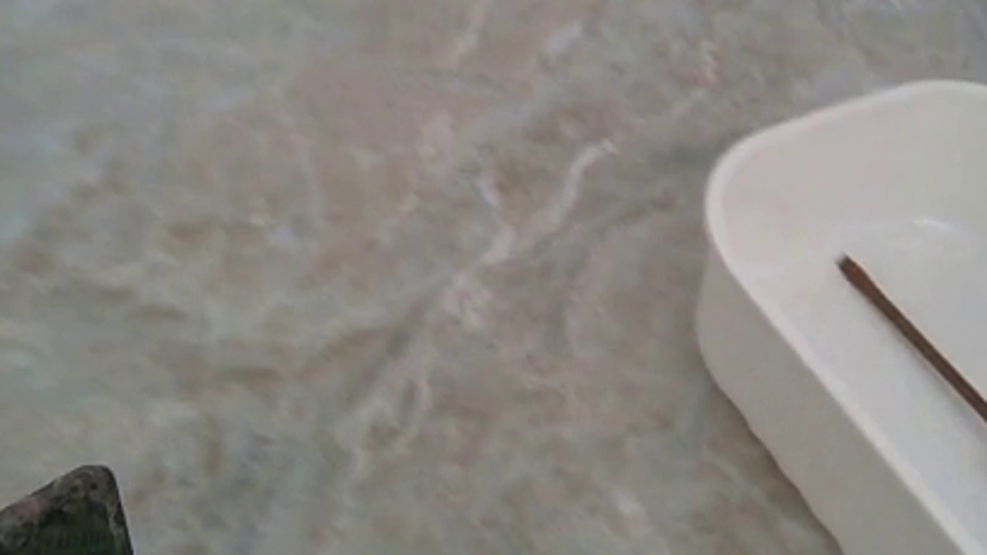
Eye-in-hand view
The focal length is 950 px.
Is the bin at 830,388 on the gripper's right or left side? right
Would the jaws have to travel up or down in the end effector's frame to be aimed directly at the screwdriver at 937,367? down
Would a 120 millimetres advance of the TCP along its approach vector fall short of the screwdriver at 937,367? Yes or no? yes
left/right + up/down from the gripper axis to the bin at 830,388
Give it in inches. 2.6 right; 3.4 down
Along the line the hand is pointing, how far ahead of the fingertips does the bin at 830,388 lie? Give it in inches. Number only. 4.9
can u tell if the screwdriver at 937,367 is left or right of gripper right
